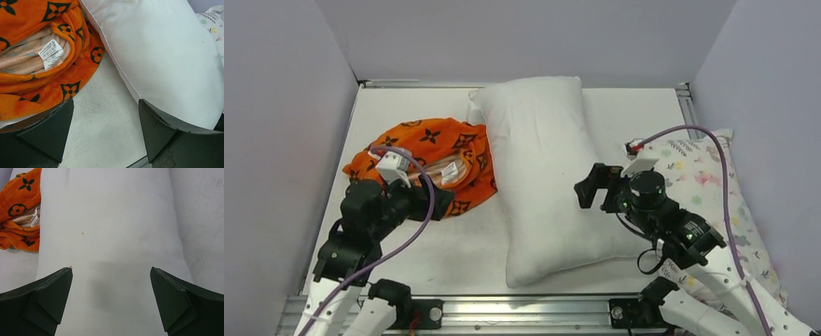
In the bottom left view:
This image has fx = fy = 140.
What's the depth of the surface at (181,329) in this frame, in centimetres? Close to 8.6 centimeters.
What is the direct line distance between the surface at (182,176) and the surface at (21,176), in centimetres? That's roughly 52.1 centimeters.
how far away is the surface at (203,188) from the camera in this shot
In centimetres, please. Depth: 34.1 centimeters.
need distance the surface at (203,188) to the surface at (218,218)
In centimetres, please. They're about 8.8 centimeters apart.
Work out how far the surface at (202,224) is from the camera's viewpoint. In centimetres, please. The surface at (202,224) sits about 32.4 centimeters away.
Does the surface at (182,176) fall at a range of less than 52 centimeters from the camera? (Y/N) Y
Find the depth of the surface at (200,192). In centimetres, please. It's about 34.2 centimeters away.
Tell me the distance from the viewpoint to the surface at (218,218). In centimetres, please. About 31.5 centimeters from the camera.
